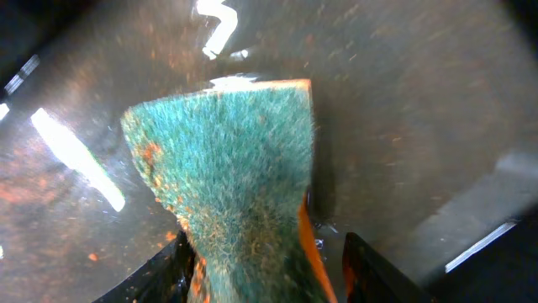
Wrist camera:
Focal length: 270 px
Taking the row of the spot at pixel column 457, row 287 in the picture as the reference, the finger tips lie above it.
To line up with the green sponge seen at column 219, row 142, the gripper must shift left.
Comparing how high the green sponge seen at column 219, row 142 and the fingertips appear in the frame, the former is higher.
